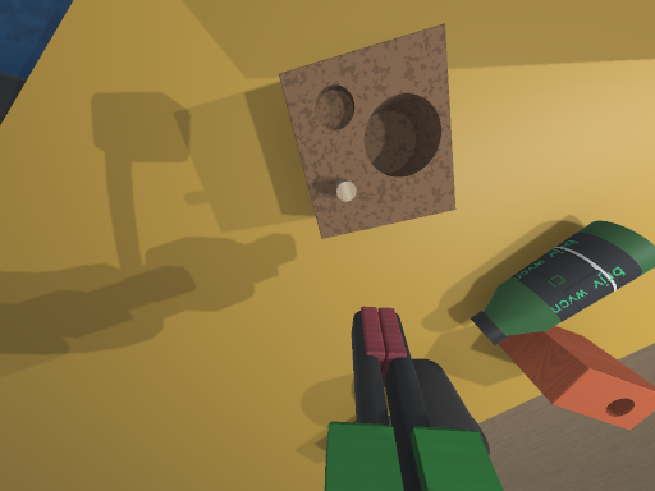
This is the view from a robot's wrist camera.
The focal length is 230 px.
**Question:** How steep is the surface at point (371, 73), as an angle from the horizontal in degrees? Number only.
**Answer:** 0

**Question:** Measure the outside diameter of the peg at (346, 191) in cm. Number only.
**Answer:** 1

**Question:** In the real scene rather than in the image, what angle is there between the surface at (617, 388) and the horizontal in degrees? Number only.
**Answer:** 1

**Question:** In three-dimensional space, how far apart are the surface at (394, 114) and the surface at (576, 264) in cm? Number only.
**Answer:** 19

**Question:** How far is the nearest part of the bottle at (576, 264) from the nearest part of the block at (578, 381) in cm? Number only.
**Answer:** 1

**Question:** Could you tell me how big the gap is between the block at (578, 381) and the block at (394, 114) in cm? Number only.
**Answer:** 17

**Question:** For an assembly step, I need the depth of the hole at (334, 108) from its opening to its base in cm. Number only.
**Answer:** 1

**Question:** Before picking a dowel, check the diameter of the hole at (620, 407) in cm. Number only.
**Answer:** 2

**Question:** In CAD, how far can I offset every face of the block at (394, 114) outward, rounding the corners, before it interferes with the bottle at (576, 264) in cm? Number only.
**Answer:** 12

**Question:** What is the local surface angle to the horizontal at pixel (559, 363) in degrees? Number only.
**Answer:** 90

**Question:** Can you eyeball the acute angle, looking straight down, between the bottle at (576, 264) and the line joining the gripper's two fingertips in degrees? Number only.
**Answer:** 47

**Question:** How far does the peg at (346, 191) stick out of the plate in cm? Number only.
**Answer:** 2

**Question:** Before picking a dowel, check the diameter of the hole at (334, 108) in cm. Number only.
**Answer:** 2

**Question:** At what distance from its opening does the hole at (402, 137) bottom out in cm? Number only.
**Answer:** 4

